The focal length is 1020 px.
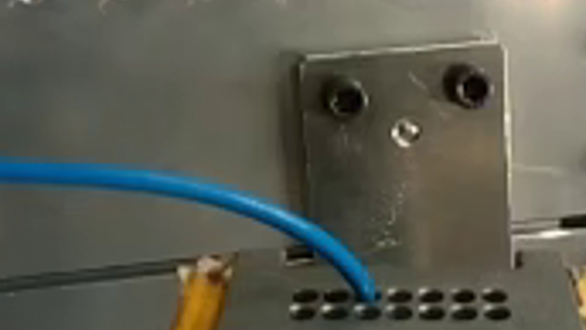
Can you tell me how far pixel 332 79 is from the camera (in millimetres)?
240

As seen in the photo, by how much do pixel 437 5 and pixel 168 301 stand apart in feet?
0.322

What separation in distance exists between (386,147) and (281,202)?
0.097 feet

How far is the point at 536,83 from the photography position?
0.819ft

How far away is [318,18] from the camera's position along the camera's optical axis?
241 mm

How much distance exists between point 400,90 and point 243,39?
1.52 inches

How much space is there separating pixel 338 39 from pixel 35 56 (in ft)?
0.227

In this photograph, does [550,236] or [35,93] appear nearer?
[35,93]

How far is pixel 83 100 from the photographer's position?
24.2cm

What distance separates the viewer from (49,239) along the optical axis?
250 millimetres

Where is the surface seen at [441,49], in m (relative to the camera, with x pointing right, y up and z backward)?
(0.035, 0.027, -0.240)

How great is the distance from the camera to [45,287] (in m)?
0.253

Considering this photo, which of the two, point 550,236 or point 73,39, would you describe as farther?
point 550,236

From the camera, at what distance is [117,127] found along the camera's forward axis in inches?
9.62

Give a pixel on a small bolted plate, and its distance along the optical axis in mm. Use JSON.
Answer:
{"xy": [403, 158], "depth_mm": 247}

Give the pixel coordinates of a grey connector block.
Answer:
[396, 318]

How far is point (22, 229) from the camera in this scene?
0.249 m

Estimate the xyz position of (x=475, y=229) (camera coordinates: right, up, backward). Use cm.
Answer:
(4.5, -1.6, -25.3)
